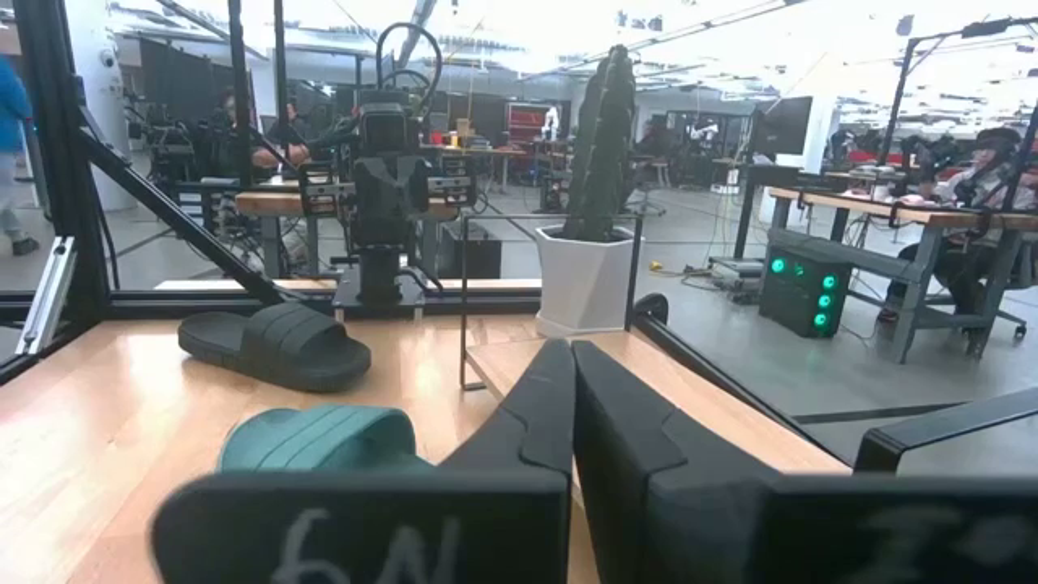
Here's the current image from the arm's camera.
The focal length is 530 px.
Relative to the camera, where is the black slide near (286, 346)? Axes are x right, y up, z forward; units are inches. (-9.3, -2.3, 20.8)
